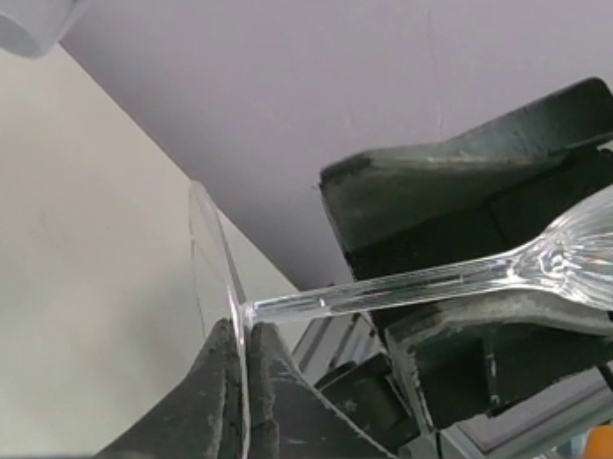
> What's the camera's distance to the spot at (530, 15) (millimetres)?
Estimated at 705 mm.
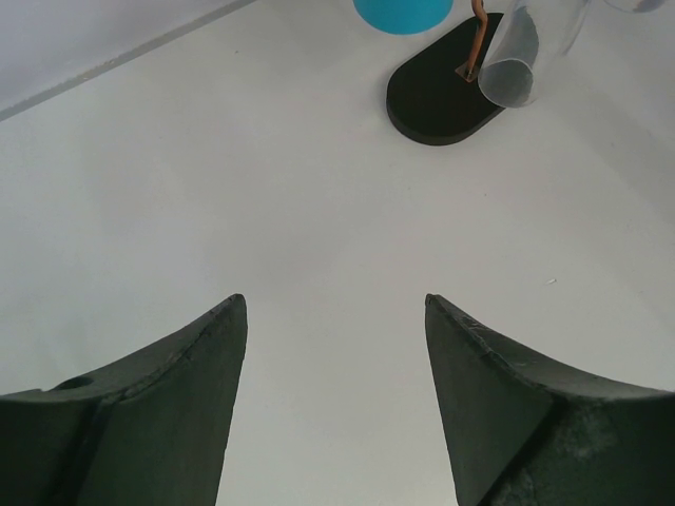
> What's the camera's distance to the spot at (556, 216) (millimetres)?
Estimated at 440 mm.
